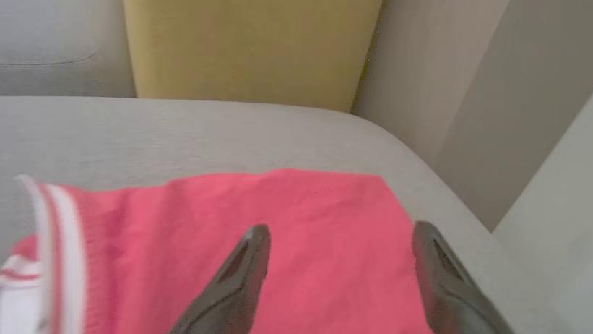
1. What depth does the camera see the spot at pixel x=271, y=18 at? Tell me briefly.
The spot at pixel x=271, y=18 sits 0.441 m from the camera.
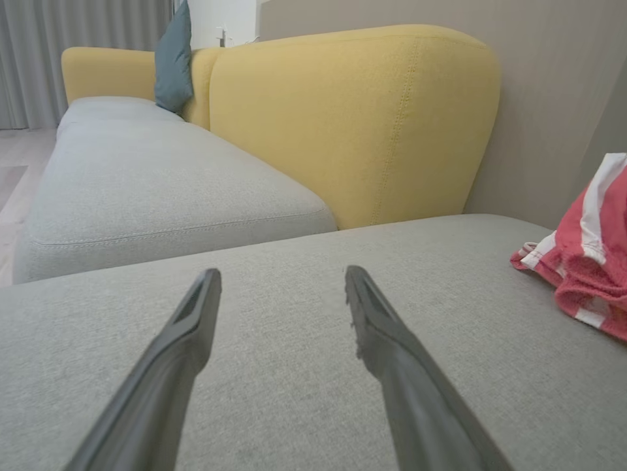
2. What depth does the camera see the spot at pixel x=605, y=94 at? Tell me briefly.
The spot at pixel x=605, y=94 sits 0.586 m from the camera.
